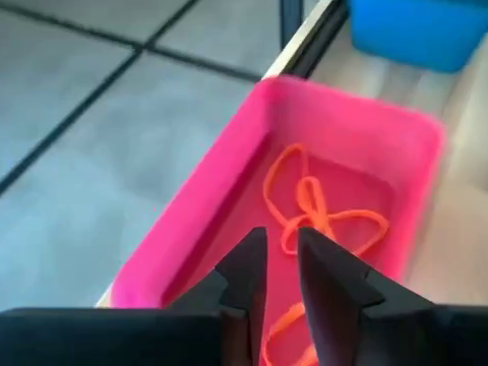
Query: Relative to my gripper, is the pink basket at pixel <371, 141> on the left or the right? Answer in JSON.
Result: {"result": "right"}
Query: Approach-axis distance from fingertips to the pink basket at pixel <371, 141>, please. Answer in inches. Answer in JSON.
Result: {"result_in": 5.3}
